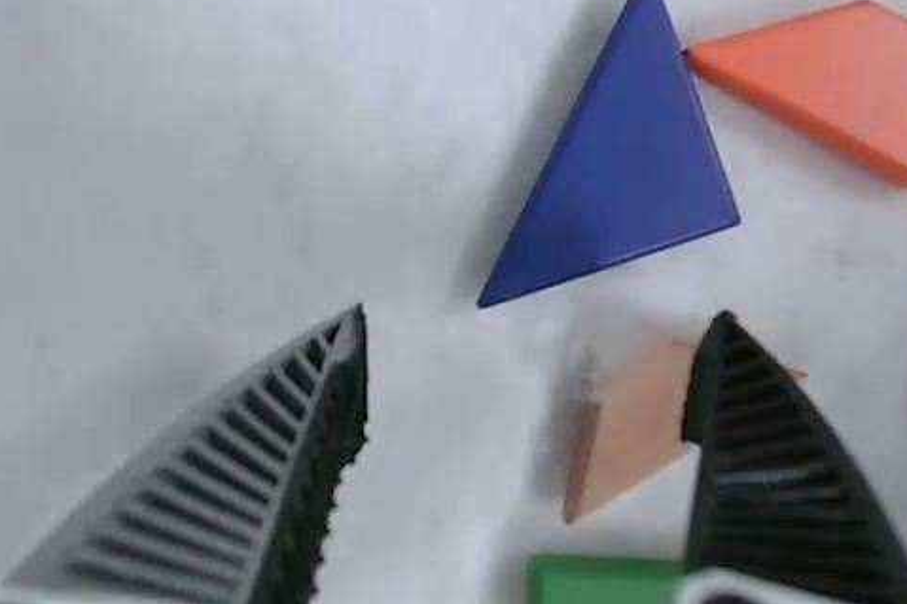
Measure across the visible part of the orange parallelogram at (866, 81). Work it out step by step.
Actual size ≈ 2.6 cm
Edges: (830, 148), (903, 15)
Apparent size = √((903 − 830)² + (148 − 15)²) = 152 px
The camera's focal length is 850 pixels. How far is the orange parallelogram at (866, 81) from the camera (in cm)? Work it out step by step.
Distance = focal length × actual size ÷ apparent size = 850 × 2.6 ÷ 152 = 14.5 cm
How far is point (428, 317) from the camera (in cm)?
14.4
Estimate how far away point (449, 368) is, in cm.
14.3
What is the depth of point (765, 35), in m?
0.144
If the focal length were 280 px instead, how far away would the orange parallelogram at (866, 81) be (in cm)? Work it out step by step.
Distance = focal length × actual size ÷ apparent size = 280 × 2.6 ÷ 152 = 4.8 cm
